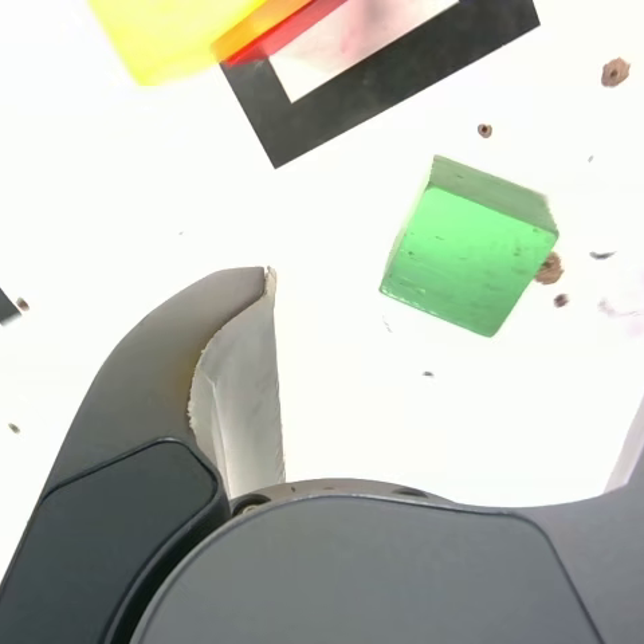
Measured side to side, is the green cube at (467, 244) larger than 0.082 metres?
No.

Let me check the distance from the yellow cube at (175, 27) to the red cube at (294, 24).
I'd say 0.055 metres.

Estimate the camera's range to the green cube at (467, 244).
0.153 metres, roughly.

